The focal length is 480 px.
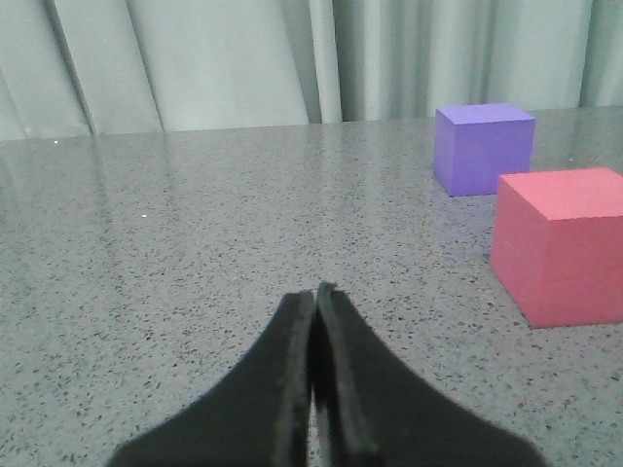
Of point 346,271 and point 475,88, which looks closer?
point 346,271

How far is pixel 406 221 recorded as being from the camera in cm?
34.9

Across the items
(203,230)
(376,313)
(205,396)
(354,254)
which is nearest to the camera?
(205,396)

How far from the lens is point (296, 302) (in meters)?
0.110

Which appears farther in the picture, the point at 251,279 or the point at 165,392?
the point at 251,279

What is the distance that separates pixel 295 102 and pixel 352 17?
0.416 feet

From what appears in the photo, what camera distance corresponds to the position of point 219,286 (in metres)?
0.285

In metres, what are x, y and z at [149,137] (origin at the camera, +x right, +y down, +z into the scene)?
(-0.208, -0.095, 0.613)

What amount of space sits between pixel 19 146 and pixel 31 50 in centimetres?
12.1

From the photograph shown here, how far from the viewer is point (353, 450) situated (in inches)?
2.38

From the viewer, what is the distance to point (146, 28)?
59.6cm

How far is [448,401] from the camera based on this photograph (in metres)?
0.069

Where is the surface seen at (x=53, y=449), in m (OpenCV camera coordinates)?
(-0.101, 0.093, 0.187)

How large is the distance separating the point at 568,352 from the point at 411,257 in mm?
106

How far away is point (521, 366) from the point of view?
0.211m

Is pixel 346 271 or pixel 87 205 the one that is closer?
pixel 346 271

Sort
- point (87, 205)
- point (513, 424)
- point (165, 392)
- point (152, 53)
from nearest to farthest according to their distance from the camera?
point (513, 424) < point (165, 392) < point (87, 205) < point (152, 53)

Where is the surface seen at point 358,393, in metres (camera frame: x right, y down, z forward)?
(0.007, 0.027, 0.071)

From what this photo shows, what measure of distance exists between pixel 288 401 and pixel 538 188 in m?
0.212

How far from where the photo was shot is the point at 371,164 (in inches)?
18.42

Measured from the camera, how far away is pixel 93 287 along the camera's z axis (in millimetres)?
293

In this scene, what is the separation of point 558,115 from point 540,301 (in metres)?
0.442

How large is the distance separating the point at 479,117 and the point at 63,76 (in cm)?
51.5
